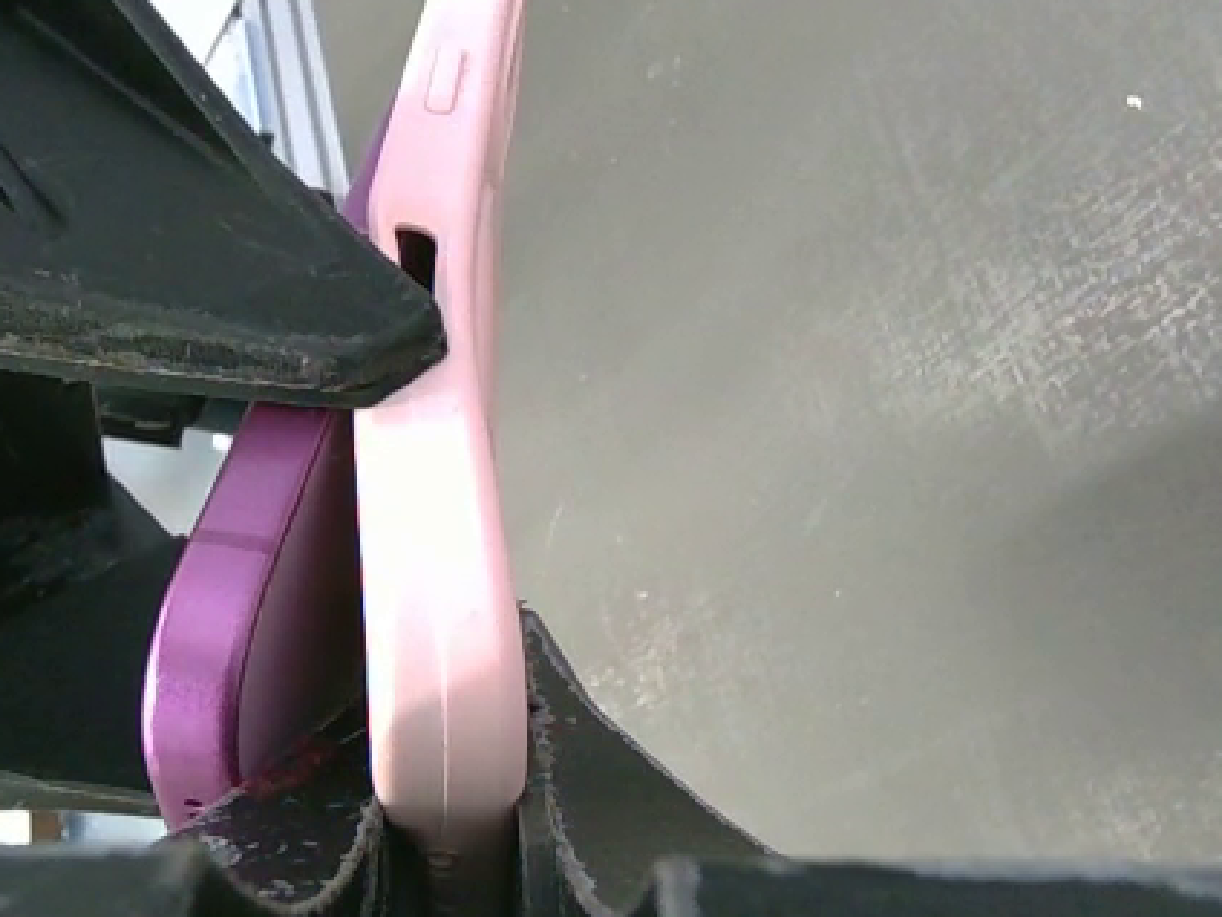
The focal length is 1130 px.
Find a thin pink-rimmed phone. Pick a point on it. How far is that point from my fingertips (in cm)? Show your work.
Where the fingertips would meet: at (475, 633), depth ≈ 14.9 cm
Thin pink-rimmed phone: at (442, 644), depth ≈ 8.5 cm
Ahead = object depth - fingertip depth = 8.5 - 14.9 = -6.4 cm
Right of the fingertips ≈ -0.1 cm
Down from the fingertips ≈ -0.8 cm
Total distance = sqrt(ahead^2 + right^2 + down^2) = sqrt((-6.4)^2 + (-0.1)^2 + (-0.8)^2) = 6.5 cm
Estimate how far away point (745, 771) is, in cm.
31.1
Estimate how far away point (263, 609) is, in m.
0.090
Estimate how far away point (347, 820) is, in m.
0.080
